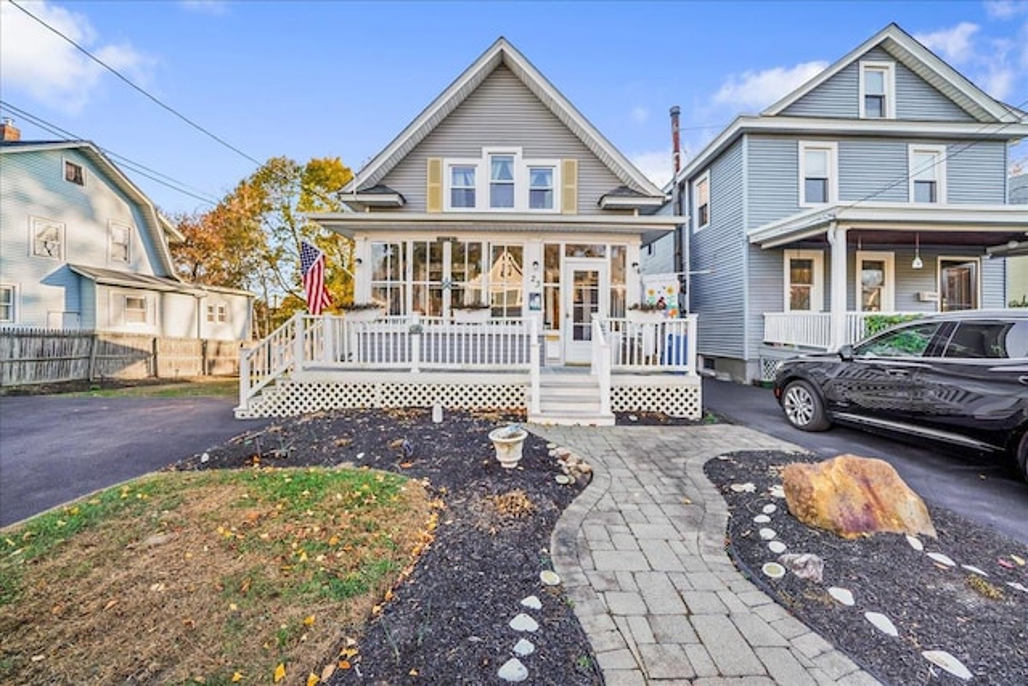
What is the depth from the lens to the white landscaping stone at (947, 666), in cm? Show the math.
Opposite edges: (923, 651), (972, 677)
Real size across the line of sight ≈ 26.3 cm
Apparent size = √((972 − 923)² + (677 − 651)²) = 55 px
Focal length ≈ 450 px
Depth = focal length × real size / apparent size = 450 × 26.3 / 55 = 215.2 cm
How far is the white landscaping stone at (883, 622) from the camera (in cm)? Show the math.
Opposite edges: (869, 611), (897, 636)
Real size across the line of sight ≈ 20.1 cm
Apparent size = √((897 − 869)² + (636 − 611)²) = 38 px
Depth = focal length × real size / apparent size = 450 × 20.1 / 38 = 238.0 cm
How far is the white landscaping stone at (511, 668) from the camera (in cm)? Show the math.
Opposite edges: (497, 671), (528, 671)
Real size across the line of sight ≈ 14.0 cm
Apparent size = 528 − 497 = 31 px
Depth = focal length × real size / apparent size = 450 × 14.0 / 31 = 203.2 cm
